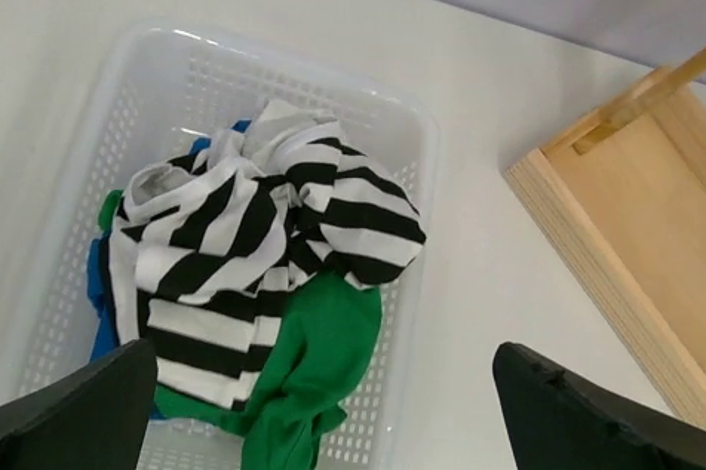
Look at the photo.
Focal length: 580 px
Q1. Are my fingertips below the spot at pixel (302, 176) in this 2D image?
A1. yes

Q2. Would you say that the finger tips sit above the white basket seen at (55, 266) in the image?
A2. no

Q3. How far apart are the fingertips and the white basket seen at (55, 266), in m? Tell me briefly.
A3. roughly 0.305 m

